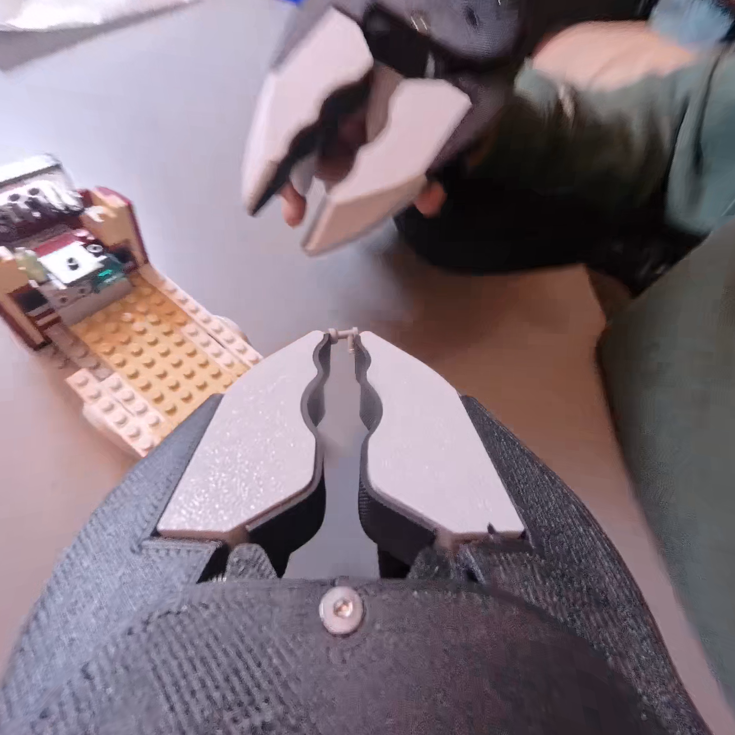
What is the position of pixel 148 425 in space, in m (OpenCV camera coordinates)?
(-0.090, 0.024, 0.142)

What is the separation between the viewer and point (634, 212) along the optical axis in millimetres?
305

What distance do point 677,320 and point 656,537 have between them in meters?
0.119

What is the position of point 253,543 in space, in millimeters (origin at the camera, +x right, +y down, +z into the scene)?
(-21, 32, 64)

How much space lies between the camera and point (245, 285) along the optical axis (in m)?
0.216

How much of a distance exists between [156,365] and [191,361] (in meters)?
0.014

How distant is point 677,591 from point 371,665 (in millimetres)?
223

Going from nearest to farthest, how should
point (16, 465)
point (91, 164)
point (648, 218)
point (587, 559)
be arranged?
point (587, 559) → point (16, 465) → point (91, 164) → point (648, 218)

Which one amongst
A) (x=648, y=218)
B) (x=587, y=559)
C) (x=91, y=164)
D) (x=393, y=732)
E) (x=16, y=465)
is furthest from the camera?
(x=648, y=218)

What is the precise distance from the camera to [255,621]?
0.158 feet

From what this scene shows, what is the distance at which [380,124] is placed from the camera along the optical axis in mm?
179

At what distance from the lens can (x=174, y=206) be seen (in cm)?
23.2

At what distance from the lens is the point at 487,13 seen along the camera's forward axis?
15.4 centimetres

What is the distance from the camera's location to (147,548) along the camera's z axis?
5.8 cm

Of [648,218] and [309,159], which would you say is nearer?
[309,159]

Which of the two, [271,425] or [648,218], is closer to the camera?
[271,425]

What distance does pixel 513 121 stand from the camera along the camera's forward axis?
0.237m

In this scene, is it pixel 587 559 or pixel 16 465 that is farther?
pixel 16 465

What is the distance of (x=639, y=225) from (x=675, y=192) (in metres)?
0.030

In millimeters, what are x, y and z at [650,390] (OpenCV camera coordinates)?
(159, 13, 219)

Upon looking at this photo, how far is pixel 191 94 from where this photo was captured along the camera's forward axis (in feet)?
0.987

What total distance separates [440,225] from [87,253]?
21.6cm

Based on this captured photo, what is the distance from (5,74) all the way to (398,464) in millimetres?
411
